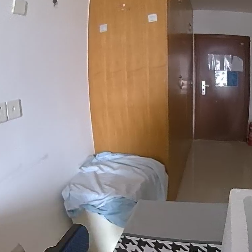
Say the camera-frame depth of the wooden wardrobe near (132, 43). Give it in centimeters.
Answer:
134.6cm from the camera.
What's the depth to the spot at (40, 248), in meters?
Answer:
The camera is 0.951m from the spot at (40, 248).
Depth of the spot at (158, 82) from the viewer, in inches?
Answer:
I'd say 52.5in.
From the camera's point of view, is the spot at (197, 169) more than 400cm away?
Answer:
no
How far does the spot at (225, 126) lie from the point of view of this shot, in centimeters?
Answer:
Its depth is about 349.4cm.
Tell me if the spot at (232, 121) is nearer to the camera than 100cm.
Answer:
no
